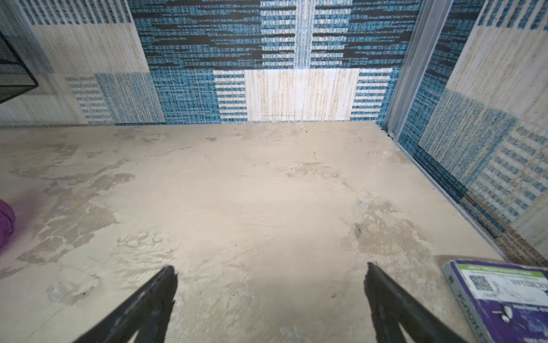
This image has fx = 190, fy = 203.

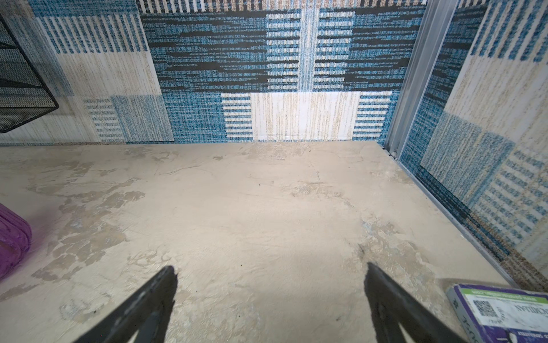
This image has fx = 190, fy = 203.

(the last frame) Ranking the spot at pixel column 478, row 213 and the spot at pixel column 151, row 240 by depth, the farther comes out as the spot at pixel column 478, row 213.
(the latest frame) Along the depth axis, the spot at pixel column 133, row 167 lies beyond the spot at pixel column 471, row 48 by 9.2 cm.
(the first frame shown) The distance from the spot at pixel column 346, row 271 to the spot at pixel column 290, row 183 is 13.4 cm.
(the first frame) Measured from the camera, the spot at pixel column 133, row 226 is 24.0 cm away.
